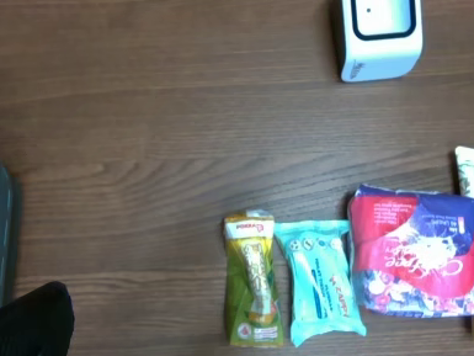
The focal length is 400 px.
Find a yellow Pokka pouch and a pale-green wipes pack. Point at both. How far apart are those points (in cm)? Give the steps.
Yellow Pokka pouch: pixel (253, 315), depth ≈ 39.5 cm
Pale-green wipes pack: pixel (310, 238), depth ≈ 43.2 cm
Offset across the image ≈ 9.2 cm
Depth offset = 43.2 − 39.5 = 3.7 cm
Distance = √(offset across the image² + depth offset²) = √(9.2² + 3.7²) = 9.9 cm
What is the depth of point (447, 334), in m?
0.441
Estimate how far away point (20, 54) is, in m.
0.484
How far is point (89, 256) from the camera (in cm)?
43.9
